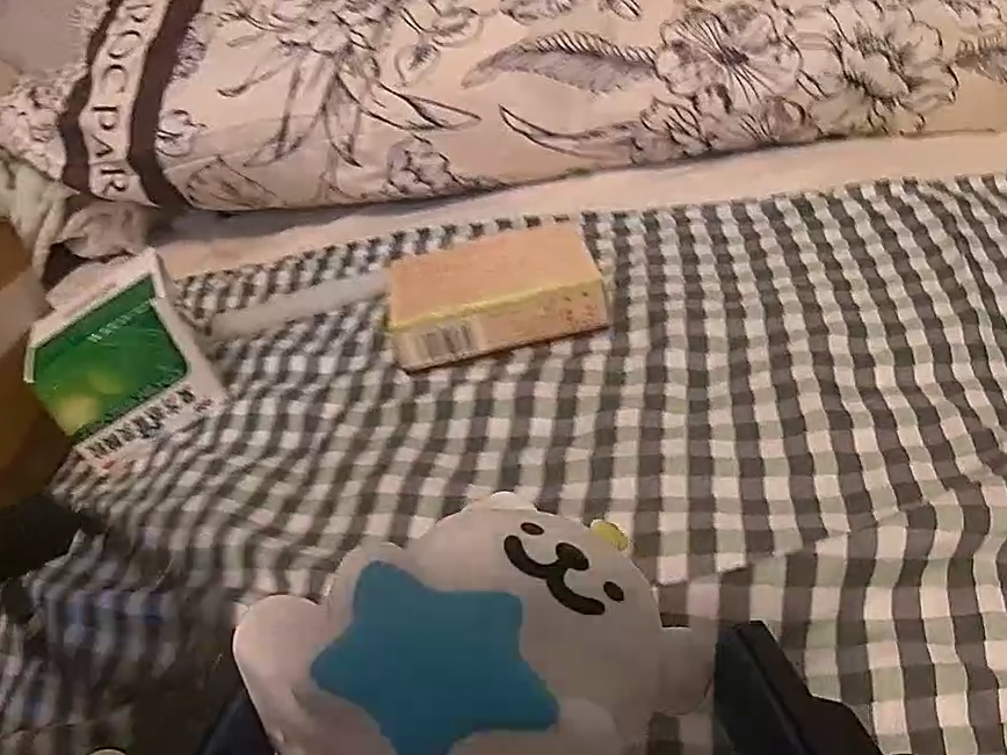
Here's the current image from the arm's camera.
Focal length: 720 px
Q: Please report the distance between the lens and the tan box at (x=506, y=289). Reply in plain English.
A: The camera's distance to the tan box at (x=506, y=289) comes out to 33.9 centimetres.
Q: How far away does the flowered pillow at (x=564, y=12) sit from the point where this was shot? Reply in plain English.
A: The estimated depth of the flowered pillow at (x=564, y=12) from the camera is 45.2 centimetres.
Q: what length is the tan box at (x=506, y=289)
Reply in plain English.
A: Judging from the image, the tan box at (x=506, y=289) is about 10.4 centimetres long.
